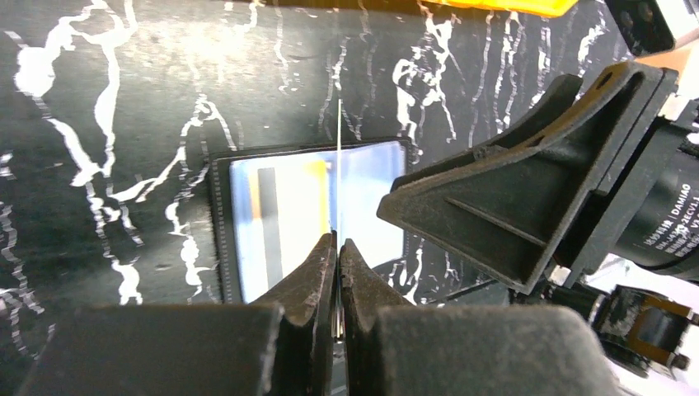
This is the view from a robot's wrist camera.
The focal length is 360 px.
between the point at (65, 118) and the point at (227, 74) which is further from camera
the point at (227, 74)
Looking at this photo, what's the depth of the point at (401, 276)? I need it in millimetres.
315 millimeters
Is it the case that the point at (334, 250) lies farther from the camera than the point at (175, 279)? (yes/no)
no
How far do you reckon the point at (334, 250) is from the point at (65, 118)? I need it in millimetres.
142 millimeters
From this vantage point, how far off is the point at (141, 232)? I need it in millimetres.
191 millimeters
